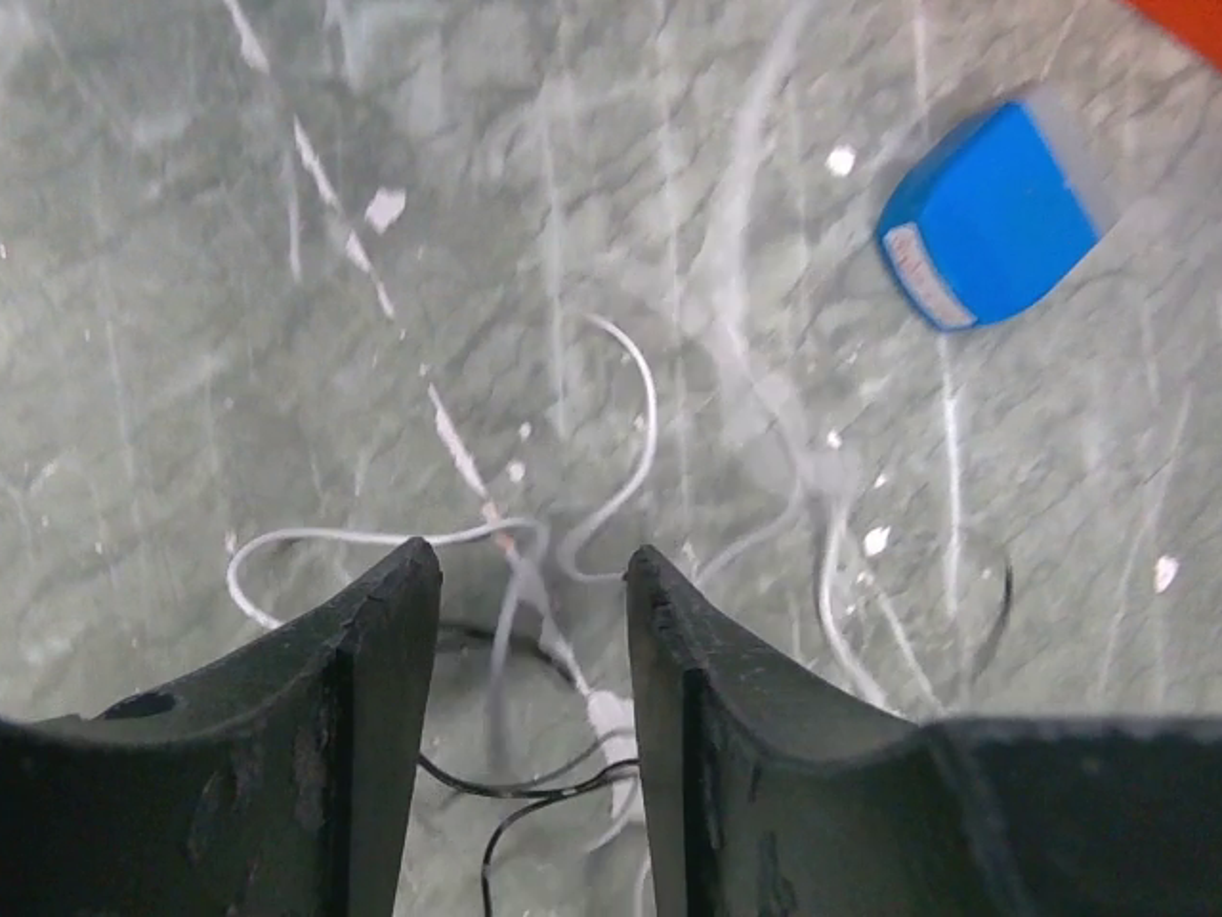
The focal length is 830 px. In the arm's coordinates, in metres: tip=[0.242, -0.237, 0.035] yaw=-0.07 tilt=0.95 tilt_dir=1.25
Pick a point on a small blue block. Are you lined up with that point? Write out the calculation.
Small blue block: at (997, 211)
Where the gripper would land if lowered vertically: (491, 547)
Offset right in the image: about 0.115 m
Offset up in the image: about 0.079 m
Image right, in the arm's axes = (cos(yaw), sin(yaw)) = (cos(-0.07), sin(-0.07)) = (0.998, -0.070)
Image up, in the arm's axes = (-sin(yaw), cos(yaw)) = (0.070, 0.998)
Move = offset right * image right + offset up * image up = 0.115 * (0.998, -0.070) + 0.079 * (0.070, 0.998) = (0.120, 0.071) m
New position = tip + move = (0.242, -0.237) + (0.120, 0.071) = (0.362, -0.166) m
Distance to move = sqrt(0.120^2 + 0.071^2) = 0.139 m
Lined up (within 0.02 m)? 0.139 >= 0.02, so no
